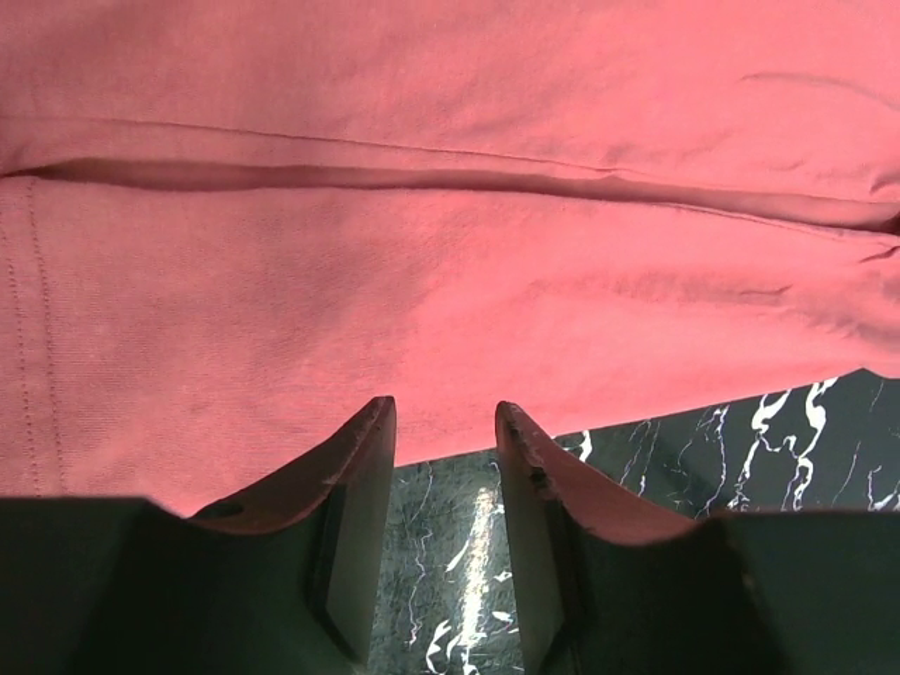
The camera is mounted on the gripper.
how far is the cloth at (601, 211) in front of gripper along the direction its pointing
8.7 cm forward.
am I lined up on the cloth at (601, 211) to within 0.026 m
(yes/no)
No.
